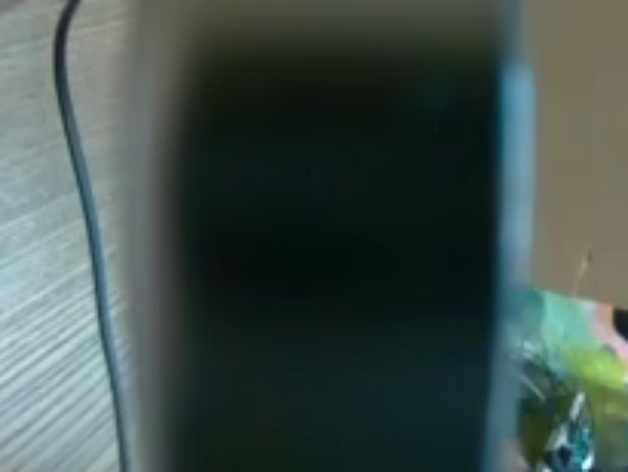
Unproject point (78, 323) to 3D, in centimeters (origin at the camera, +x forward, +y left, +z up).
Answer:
(40.9, 9.6, -3.5)

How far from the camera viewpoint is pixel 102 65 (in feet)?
1.219

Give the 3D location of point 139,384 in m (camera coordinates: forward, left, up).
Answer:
(0.447, 0.077, -0.065)

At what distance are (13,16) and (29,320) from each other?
0.387 feet

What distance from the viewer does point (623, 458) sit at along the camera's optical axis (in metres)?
2.414

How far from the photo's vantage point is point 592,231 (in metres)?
0.935

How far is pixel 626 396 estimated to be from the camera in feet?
8.117

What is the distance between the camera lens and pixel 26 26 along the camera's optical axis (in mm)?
328

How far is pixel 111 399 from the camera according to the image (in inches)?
17.82

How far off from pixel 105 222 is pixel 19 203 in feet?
0.178

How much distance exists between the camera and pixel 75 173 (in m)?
0.376

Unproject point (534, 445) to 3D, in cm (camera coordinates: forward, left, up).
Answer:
(238.9, -52.4, -49.4)

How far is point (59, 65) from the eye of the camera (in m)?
0.350

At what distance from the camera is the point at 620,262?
3.067ft
